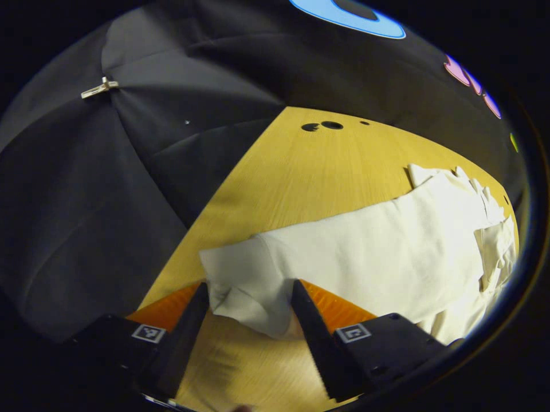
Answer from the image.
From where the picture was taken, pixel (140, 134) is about 36cm away.
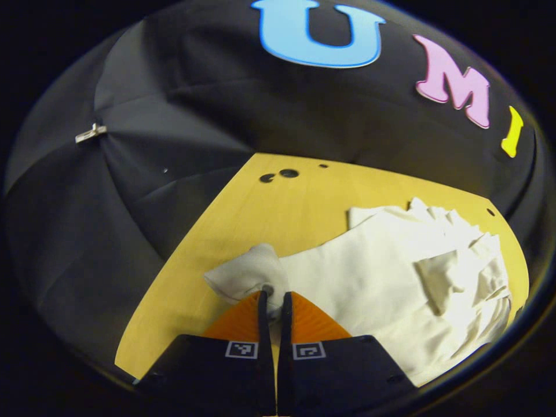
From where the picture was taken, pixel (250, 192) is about 43cm away.
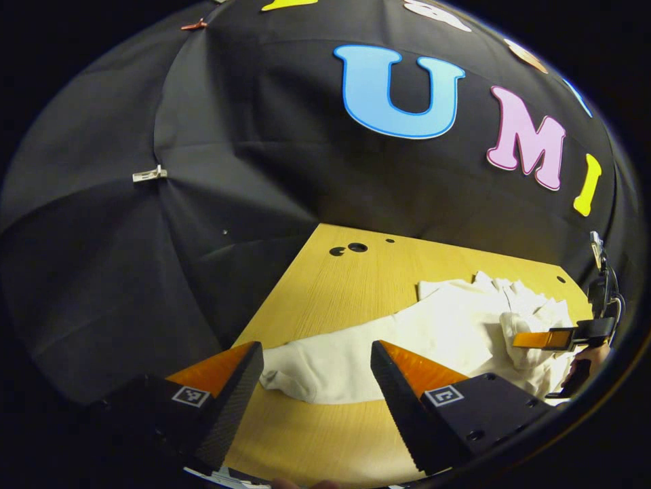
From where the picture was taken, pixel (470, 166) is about 48cm away.
